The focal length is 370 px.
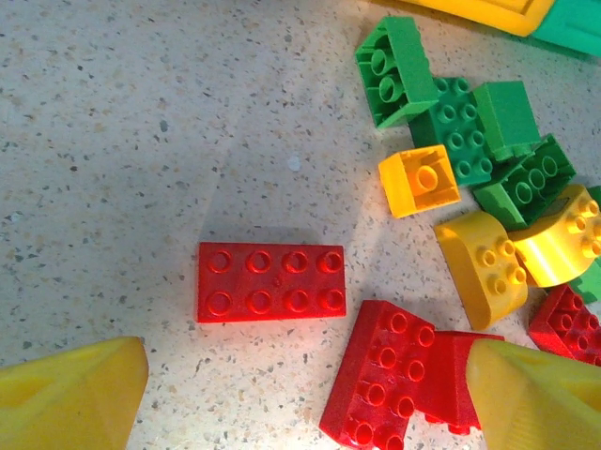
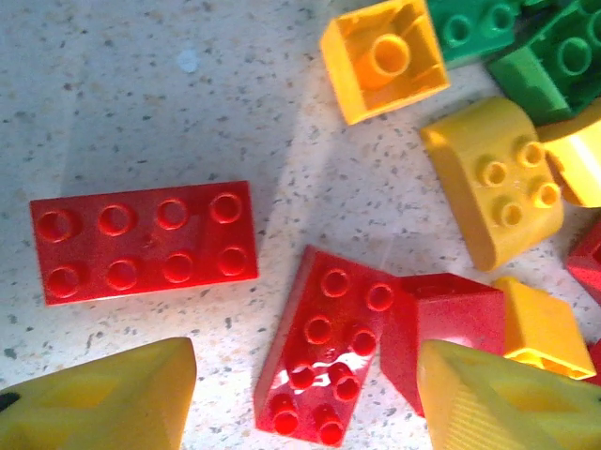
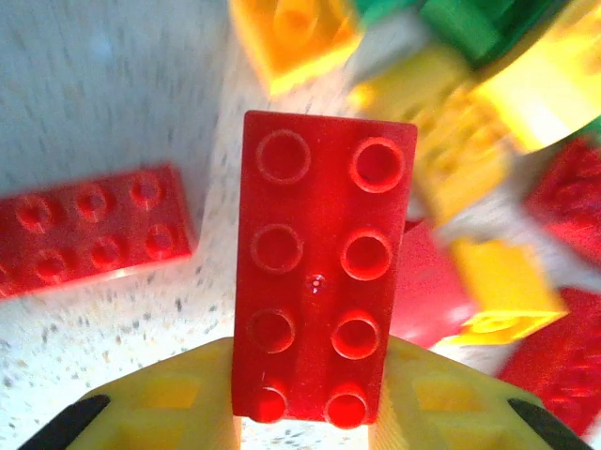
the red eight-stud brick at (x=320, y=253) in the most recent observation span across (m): 0.030
